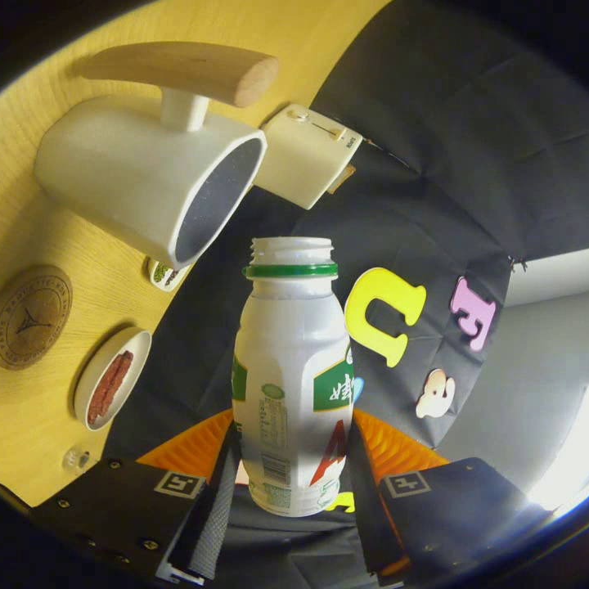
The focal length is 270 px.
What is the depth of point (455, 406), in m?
1.005
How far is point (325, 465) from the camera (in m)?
0.104
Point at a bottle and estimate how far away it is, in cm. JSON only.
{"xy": [293, 358], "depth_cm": 9.3}
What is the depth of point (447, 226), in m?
1.076
